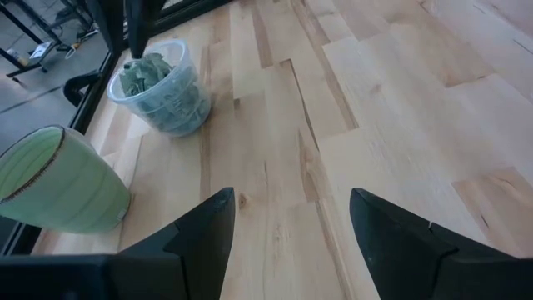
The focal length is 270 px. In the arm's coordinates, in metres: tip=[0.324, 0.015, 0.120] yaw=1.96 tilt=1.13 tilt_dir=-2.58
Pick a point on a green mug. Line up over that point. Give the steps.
Green mug: at (65, 194)
Where the gripper would land: (340, 285)
Error right in the image ≈ -0.214 m
Error up in the image ≈ 0.073 m
Image right, in the arm's axes = (cos(yaw), sin(yaw)) = (cos(1.96), sin(1.96)) = (-0.379, 0.925)
Image up, in the arm's axes = (-sin(yaw), cos(yaw)) = (-0.925, -0.379)
Move = error right × image right + error up × image up = -0.214 × (-0.379, 0.925) + 0.073 × (-0.925, -0.379) = (0.014, -0.226) m
New position = tip + move = (0.324, 0.015) + (0.014, -0.226) = (0.338, -0.211) m
Distance to move = √(0.014² + (-0.226)²) = 0.226 m
Lined up before moving (within 0.02 m)? 0.226 ≥ 0.02, so no
